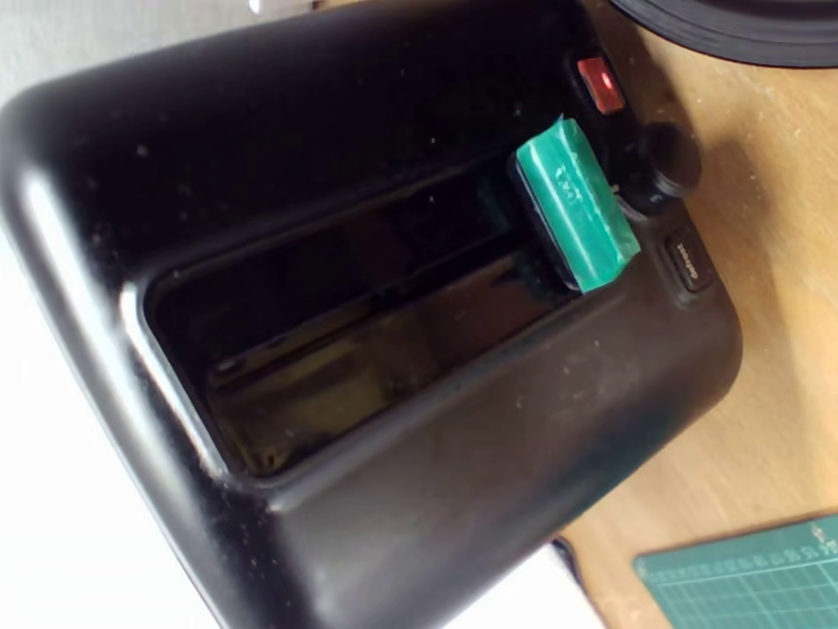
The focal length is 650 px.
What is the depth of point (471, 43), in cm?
25.4
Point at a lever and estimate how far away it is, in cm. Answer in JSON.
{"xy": [578, 205], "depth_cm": 23.5}
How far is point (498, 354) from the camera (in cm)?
22.5
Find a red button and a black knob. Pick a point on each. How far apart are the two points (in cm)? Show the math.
Red button: pixel (600, 84), depth ~ 28.2 cm
Black knob: pixel (665, 164), depth ~ 26.7 cm
Gap across the image ~ 4.6 cm
Depth gap = 28.2 - 26.7 = 1.5 cm
Distance = sqrt(gap across the image**2 + depth gap**2) = sqrt(4.6**2 + 1.5**2) = 4.8 cm
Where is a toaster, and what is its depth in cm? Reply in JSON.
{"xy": [360, 349], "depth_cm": 20.1}
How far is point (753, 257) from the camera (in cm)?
32.1
